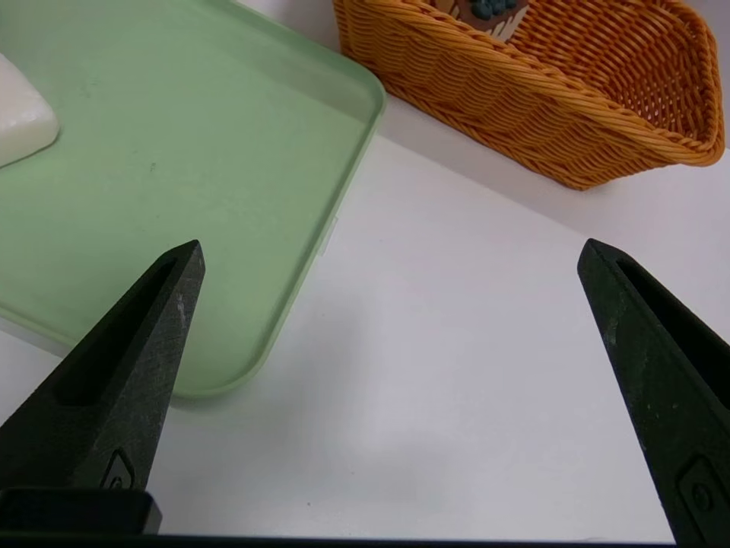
**How far does the camera sit from point (520, 320)? (in cm)**
31.5

**How much greater is the camera distance to point (138, 174) than to point (100, 441)? (in cm)**
21.1

**Find the distance between point (371, 434) and the camera. (in cm)**
25.1

**Which of point (141, 425) and point (271, 245) is the camera farther from?**
point (271, 245)

**the depth at point (509, 345)? (in cm)**
30.3

**How far is point (141, 425) away from point (100, 441)? (in cm)**
1.6

